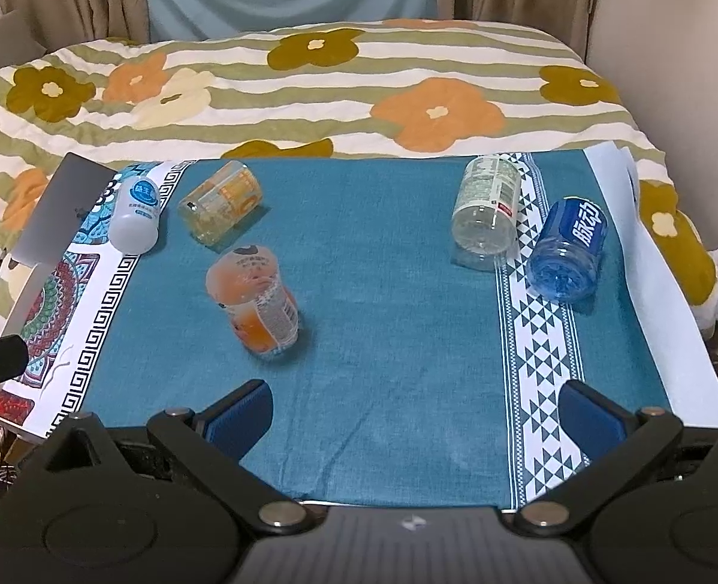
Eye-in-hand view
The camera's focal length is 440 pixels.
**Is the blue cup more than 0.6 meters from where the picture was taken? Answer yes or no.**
No.

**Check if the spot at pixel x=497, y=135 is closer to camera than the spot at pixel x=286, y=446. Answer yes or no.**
No.

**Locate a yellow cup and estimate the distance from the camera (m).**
x=222, y=202, 0.447 meters

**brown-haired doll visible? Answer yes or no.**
No.

